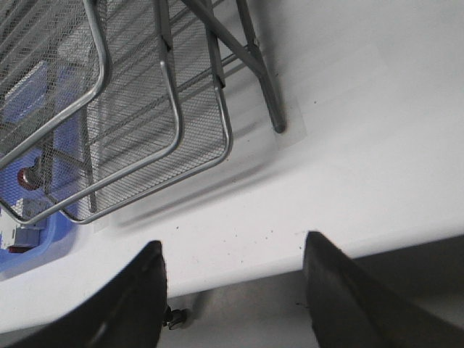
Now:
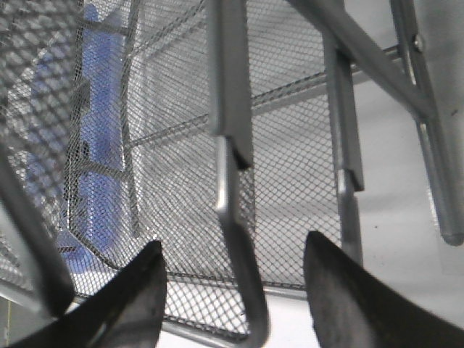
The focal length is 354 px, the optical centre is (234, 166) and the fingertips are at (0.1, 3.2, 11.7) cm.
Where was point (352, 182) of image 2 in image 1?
[219, 82]
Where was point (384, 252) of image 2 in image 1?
[253, 152]
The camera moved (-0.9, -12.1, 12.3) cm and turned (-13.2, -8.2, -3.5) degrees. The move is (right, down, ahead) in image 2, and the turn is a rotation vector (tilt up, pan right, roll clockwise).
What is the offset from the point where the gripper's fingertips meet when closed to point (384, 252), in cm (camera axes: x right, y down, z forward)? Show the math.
Same point in image 1: (253, 152)
Lens distortion: small
Without the rotation = (253, 152) rotated by (13.2, 8.2, 3.5) degrees = (310, 70)
Shift in y = 70 − 252 = -182 px
Pixels from centre = 70 − 166 = -96 px
Depth = (focal length × move down − pixels from centre × move ahead) ÷ shift = (354 × (-12.1) − (-96) × 12.3) ÷ (-182) = (-4283.4 − (-1180.8)) ÷ (-182) = -3102.6 ÷ (-182) = 17.0 cm
Right of the camera = (x − centre x) × depth ÷ focal length = (384 − 234) × 17.0 ÷ 354 = 7.2 cm
Down from the camera = (y − centre y) × depth ÷ focal length = (252 − 166) × 17.0 ÷ 354 = 4.1 cm
From the fingertips = (right, down, depth) − fingertips = (7.2, 4.1, 17.0) − (0.1, 3.2, 11.7) = (7.1, 0.9, 5.3) cm
Between the fingers? no
